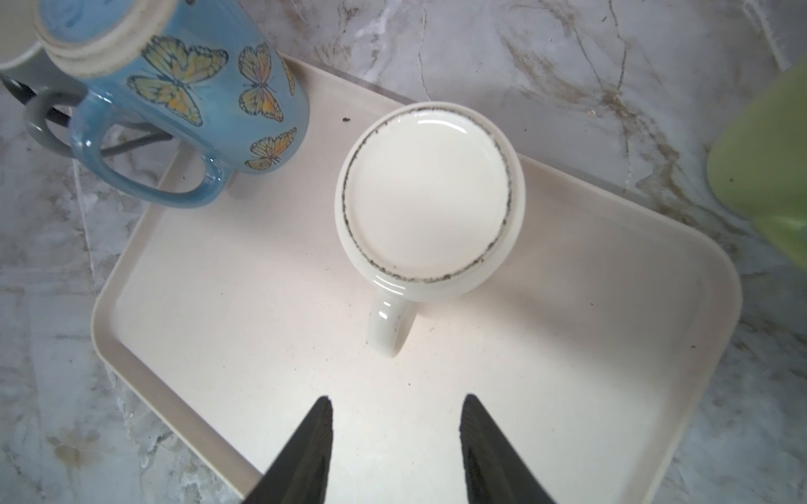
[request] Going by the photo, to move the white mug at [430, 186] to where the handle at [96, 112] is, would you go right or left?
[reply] Left.
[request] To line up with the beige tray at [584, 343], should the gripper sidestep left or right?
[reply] Right.
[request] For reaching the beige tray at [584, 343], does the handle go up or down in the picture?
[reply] Down.
